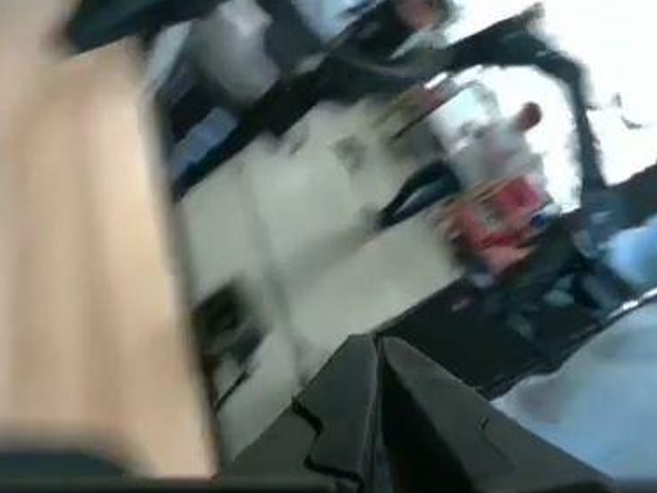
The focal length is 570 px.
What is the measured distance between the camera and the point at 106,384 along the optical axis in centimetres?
32.3

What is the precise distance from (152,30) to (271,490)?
1.056ft

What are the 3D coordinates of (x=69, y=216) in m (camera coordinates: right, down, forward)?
(-0.174, -0.020, 0.381)

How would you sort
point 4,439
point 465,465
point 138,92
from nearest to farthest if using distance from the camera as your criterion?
point 465,465 → point 4,439 → point 138,92

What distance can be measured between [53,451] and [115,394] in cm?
5.6

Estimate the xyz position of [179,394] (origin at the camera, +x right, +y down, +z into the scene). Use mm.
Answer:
(-98, 97, 370)

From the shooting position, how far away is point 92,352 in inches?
12.89

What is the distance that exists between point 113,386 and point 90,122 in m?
0.245

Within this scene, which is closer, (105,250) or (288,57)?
(288,57)

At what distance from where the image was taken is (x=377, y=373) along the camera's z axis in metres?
0.088

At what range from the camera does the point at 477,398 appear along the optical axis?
0.254 feet

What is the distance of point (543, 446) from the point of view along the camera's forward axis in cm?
6.4

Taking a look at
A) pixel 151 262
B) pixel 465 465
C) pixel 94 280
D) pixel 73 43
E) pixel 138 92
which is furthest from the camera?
pixel 138 92

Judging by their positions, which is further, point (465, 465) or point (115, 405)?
point (115, 405)

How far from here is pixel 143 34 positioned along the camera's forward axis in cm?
31.4

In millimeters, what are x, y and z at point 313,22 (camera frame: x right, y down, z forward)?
(-8, -115, 295)

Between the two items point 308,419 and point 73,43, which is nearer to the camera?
point 308,419

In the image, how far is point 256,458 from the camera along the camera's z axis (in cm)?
6.1

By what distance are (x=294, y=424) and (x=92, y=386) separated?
281mm

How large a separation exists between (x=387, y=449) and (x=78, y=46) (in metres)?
0.281

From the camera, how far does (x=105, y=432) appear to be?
0.990 ft

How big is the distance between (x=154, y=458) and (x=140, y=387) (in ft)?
0.147

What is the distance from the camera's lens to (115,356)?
34.1 cm
